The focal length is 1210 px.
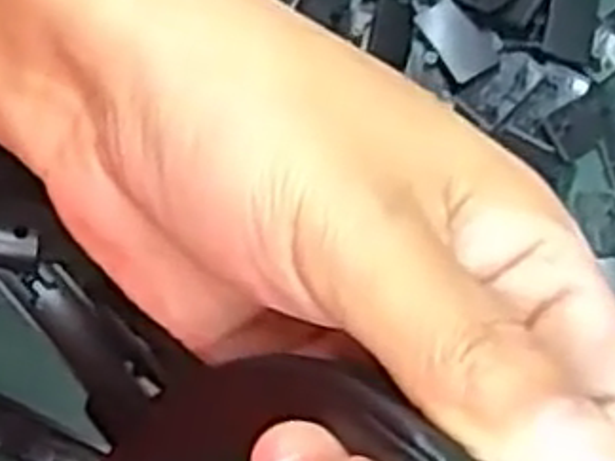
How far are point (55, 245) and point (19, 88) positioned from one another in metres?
0.11

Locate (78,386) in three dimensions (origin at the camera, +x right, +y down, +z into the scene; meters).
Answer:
(-0.065, 0.044, 0.339)

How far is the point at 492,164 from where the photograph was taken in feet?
0.69

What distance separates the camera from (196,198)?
196 mm

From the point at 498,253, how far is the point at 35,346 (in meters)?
0.18

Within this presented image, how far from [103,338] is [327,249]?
16.3 cm

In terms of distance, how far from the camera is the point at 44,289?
0.34 m

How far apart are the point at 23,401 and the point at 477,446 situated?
0.621 feet

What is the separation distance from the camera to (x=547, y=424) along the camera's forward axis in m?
0.17

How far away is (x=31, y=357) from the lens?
34.1cm

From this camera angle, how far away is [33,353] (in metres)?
0.34

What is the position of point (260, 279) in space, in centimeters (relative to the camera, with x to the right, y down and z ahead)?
(-0.8, 0.8, 19.5)

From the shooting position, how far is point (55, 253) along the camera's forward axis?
34.1cm

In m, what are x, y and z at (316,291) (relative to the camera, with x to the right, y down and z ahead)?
(0.001, 0.010, 0.190)

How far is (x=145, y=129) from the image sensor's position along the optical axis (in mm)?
202

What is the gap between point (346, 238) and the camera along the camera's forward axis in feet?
0.61
